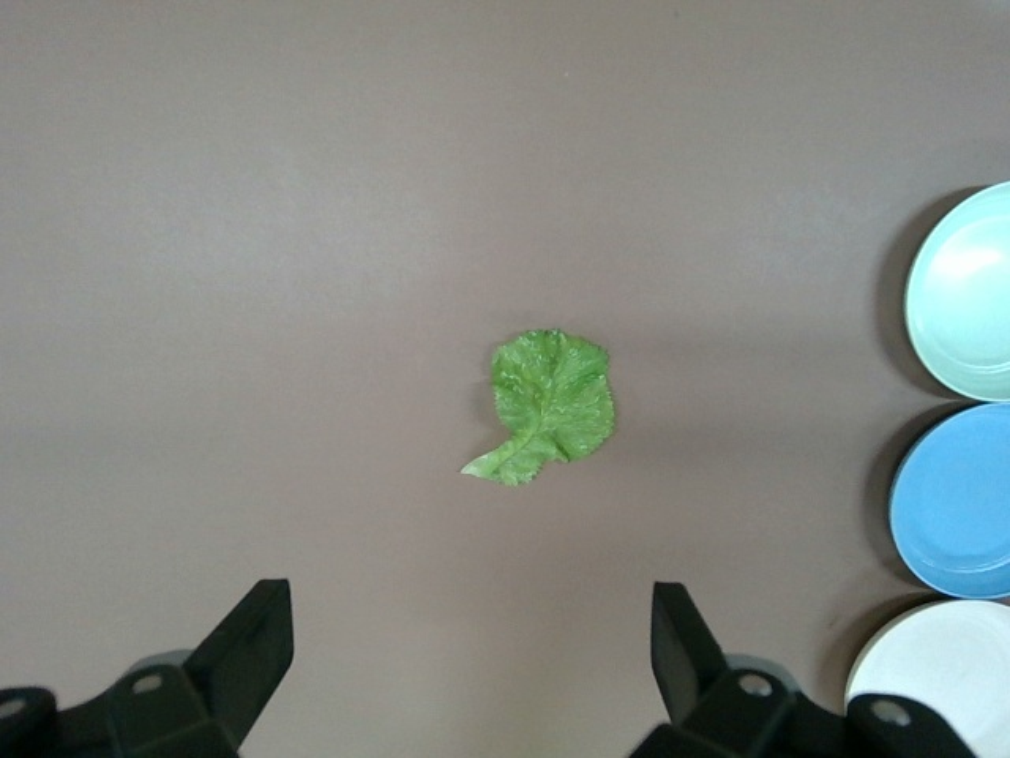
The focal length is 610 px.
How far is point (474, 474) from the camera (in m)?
0.587
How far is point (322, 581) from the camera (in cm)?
60.3
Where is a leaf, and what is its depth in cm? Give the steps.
Pixel: (548, 375)
Opposite edges: (529, 481), (568, 336)
Apparent size = sqrt((568 - 529)**2 + (481 - 336)**2) = 150 px
True size ~ 14.1 cm
Distance from the camera = focal length * true size / apparent size = 610 * 14.1 / 150 = 57.3 cm
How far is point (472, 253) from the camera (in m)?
0.552
